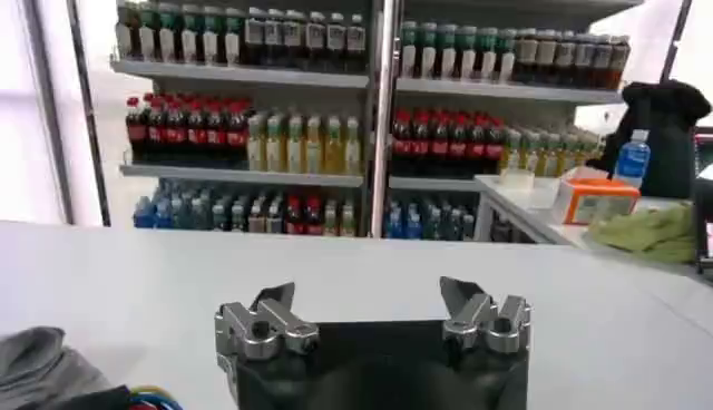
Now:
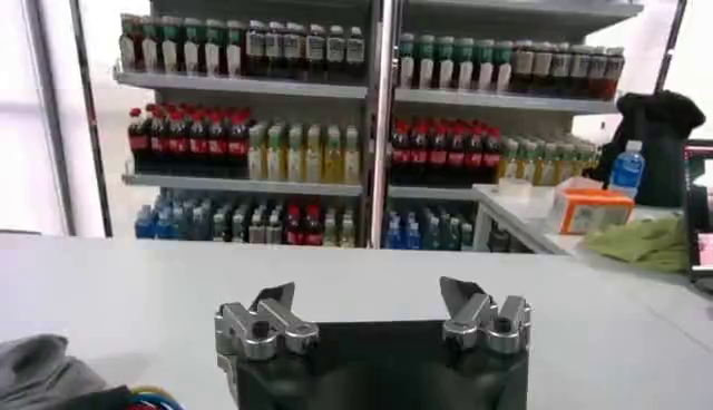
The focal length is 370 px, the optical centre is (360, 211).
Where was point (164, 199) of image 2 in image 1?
[162, 191]
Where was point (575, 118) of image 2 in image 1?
[578, 109]
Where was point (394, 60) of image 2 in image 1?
[396, 49]
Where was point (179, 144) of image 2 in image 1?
[178, 134]
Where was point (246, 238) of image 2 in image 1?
[245, 229]
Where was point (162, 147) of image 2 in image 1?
[160, 137]
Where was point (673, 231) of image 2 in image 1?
[680, 221]
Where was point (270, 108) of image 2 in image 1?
[269, 98]
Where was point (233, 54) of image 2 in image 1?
[231, 42]
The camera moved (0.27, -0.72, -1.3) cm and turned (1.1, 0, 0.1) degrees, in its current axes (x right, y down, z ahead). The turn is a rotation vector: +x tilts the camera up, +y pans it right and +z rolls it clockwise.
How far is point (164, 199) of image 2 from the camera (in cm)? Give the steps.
Match in image 1: (162, 191)
Lens distortion: small
With the camera's turn undone = (162, 191) rotated by (-1.1, 0, -0.1) degrees = (162, 198)
Disparity in x = 162 - 164 = -2 px, too small to triangulate
Depth ~ 159.0 cm
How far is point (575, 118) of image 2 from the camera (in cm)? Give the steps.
Match in image 1: (578, 109)
Lens distortion: small
With the camera's turn undone = (578, 109) rotated by (-1.1, 0, -0.1) degrees = (577, 116)
Disparity in x = 577 - 575 = 2 px, too small to triangulate
Depth ~ 170.8 cm
